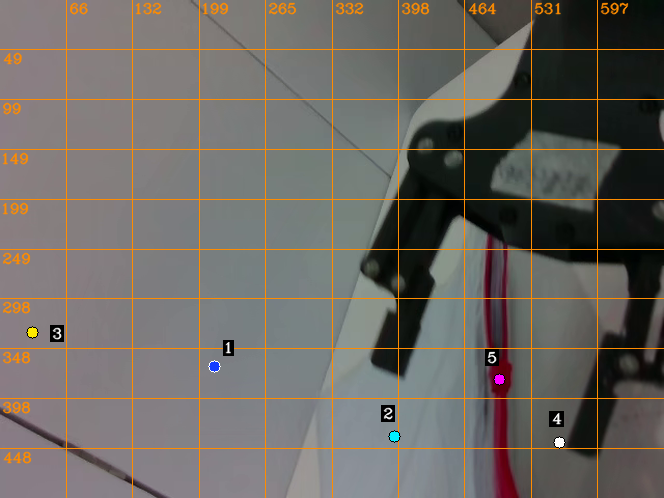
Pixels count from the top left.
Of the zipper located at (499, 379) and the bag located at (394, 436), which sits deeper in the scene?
bag
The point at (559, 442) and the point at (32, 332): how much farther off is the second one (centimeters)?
11.8
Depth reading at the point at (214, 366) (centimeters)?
54.6
